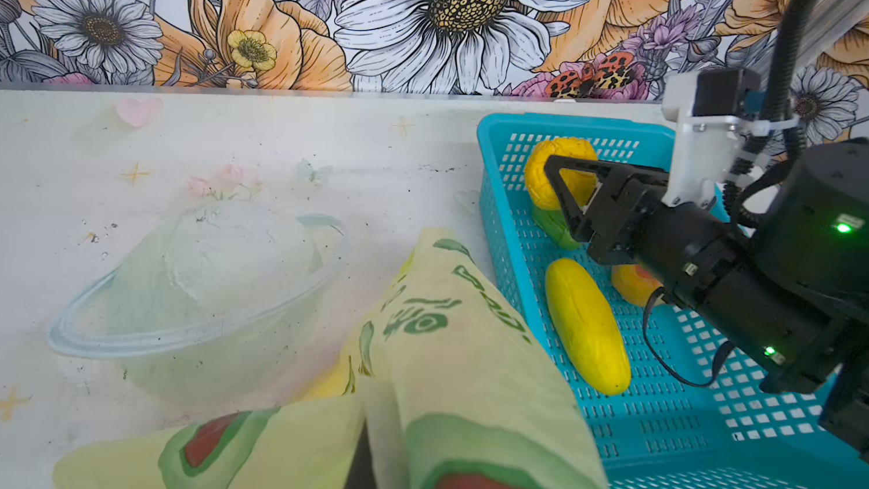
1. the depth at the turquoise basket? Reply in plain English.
Around 13.4 inches.
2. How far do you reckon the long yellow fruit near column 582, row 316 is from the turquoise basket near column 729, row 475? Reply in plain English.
Best guess: 6.5 inches.
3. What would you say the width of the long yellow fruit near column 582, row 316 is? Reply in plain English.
I'd estimate 2.1 inches.
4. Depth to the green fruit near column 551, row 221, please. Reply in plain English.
I'd say 17.6 inches.
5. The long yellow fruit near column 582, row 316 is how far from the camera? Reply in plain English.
Looks like 14.9 inches.
